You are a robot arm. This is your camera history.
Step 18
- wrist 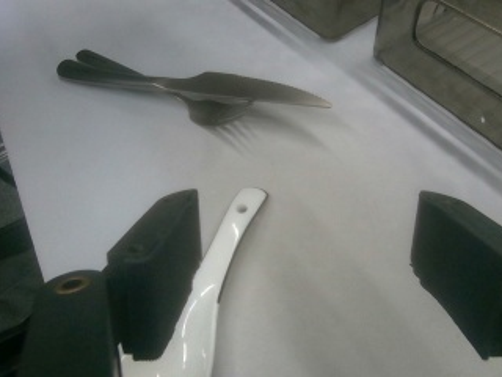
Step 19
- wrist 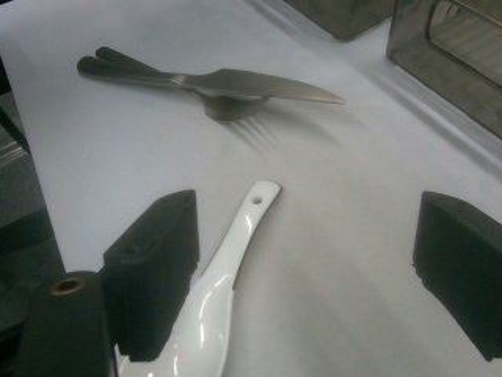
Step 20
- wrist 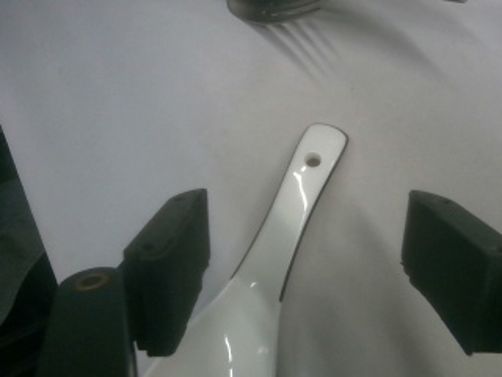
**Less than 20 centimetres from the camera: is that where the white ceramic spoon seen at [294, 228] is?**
Yes.

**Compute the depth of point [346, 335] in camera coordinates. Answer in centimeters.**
Around 11.6 centimetres.

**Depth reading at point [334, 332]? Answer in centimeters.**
Around 11.7 centimetres.

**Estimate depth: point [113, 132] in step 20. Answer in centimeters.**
Around 15.5 centimetres.

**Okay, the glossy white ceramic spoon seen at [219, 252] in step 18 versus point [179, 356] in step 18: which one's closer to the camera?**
Point [179, 356] in step 18.

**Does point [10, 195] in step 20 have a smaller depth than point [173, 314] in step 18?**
No.

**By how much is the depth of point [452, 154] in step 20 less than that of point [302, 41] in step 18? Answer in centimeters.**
14.3 centimetres.

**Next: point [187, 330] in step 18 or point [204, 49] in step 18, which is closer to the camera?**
Point [187, 330] in step 18.

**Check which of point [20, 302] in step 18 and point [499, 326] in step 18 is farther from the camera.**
Point [20, 302] in step 18.

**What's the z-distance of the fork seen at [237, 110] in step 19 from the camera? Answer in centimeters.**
Around 24.4 centimetres.

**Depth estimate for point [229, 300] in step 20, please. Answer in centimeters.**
Around 11.6 centimetres.

